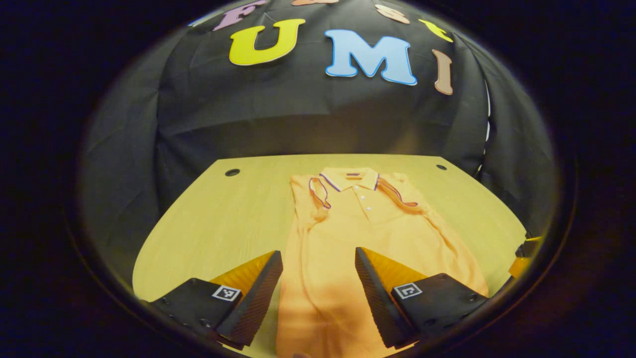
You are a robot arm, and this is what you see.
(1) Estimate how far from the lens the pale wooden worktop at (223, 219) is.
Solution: 30cm
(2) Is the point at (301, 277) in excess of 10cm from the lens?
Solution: Yep
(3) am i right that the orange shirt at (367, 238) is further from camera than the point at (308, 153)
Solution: Nope
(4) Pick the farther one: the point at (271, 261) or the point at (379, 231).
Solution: The point at (379, 231)
